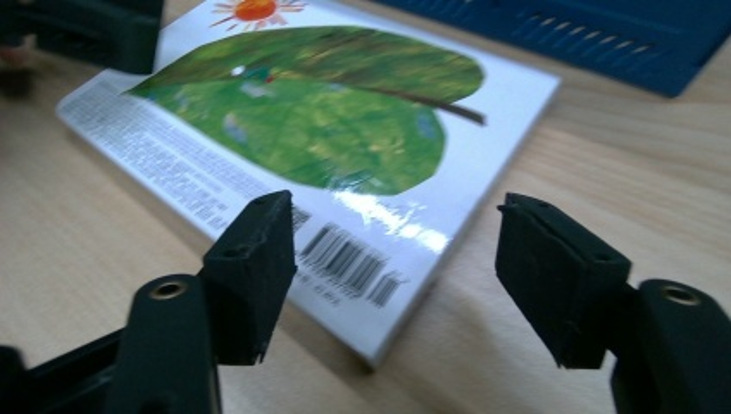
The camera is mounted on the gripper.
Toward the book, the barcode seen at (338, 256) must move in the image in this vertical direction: up.
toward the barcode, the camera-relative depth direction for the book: closer
